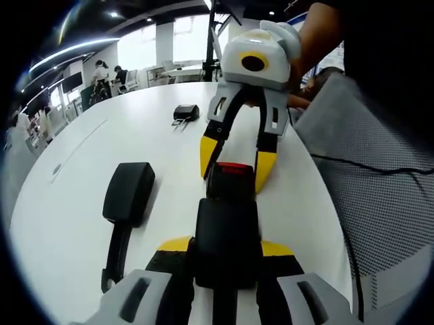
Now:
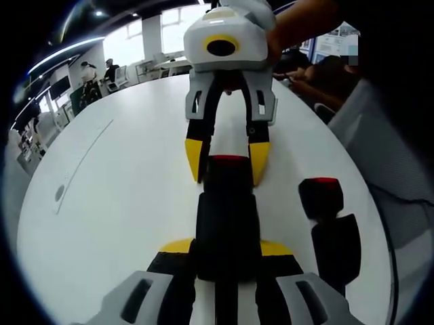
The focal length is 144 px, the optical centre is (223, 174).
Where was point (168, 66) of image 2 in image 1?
[175, 74]
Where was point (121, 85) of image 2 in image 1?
[130, 88]
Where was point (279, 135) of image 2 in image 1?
hidden
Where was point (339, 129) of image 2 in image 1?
[304, 127]
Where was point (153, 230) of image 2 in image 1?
[101, 188]
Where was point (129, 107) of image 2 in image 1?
[122, 109]
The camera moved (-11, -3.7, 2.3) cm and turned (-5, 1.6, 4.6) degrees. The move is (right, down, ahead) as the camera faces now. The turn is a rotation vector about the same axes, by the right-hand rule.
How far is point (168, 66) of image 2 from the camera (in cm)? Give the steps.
In image 1: (175, 74)
Lens distortion: too large to triangulate
Depth ≈ 141.3 cm
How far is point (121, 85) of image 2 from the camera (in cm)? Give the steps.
In image 1: (130, 88)
Lens distortion: too large to triangulate
Depth ≈ 264.0 cm
